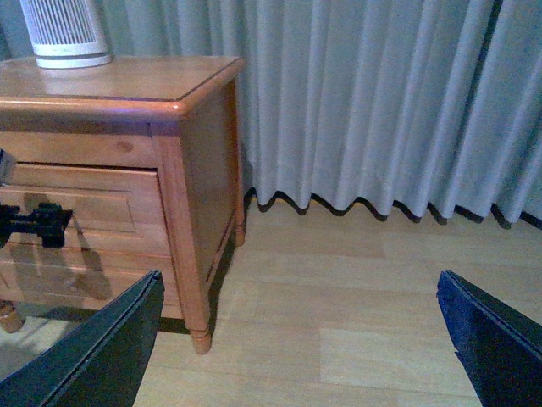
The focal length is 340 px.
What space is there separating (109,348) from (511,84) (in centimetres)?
106.7

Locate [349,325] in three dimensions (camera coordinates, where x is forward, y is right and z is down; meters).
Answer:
(0.737, 0.171, 0.258)

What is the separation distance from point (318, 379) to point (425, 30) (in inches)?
32.07

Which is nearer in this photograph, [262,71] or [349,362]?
[349,362]

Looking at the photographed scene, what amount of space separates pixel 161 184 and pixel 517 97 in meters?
0.92

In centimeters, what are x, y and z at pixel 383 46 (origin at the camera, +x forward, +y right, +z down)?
(84.8, 28.3, -40.8)

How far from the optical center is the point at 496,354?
0.257ft

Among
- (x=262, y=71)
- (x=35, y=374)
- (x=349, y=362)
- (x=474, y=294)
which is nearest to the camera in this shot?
(x=35, y=374)

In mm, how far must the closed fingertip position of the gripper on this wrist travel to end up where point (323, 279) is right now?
787

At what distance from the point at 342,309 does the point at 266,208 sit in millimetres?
483

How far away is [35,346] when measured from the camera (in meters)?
0.69

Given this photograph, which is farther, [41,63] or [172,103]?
[41,63]

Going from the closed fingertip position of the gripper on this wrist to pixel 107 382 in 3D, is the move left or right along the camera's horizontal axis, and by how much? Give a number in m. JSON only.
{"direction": "left", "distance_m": 0.044}

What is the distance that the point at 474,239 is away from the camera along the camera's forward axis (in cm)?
102.6

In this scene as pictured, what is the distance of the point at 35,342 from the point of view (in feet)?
2.29

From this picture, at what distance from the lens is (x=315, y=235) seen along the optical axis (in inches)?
40.28

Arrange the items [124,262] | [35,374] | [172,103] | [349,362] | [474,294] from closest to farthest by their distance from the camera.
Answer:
1. [35,374]
2. [474,294]
3. [172,103]
4. [124,262]
5. [349,362]

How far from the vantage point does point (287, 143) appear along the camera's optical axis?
3.290 feet

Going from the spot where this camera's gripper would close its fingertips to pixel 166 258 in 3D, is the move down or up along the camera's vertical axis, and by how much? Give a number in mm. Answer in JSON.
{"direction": "down", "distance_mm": 55}

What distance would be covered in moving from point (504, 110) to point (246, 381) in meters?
0.92

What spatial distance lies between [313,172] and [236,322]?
532 millimetres

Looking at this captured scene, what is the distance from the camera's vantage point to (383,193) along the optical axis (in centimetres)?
104.6

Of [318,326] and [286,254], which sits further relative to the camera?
[286,254]

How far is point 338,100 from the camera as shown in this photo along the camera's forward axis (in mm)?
930

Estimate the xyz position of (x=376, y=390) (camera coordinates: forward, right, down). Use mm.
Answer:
(609, 191, 333)

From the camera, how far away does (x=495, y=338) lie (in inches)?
3.08

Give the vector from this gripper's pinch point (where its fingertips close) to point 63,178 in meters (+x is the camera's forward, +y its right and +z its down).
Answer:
(0.358, -0.292, -0.062)
